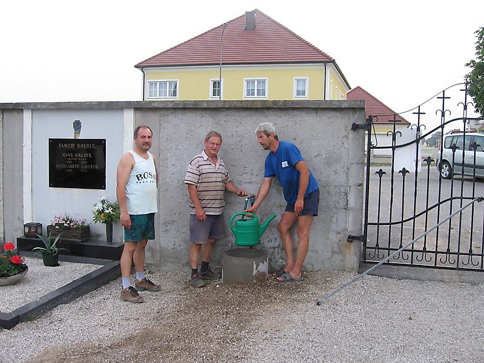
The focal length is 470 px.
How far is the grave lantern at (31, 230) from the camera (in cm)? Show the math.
Opposite edges: (23, 230), (42, 230)
Actual span ≈ 26.0 cm
Span in pixels = 42 − 23 = 19 px
Distance from the camera = focal length × actual span / span in pixels = 470 × 26.0 / 19 = 643.2 cm
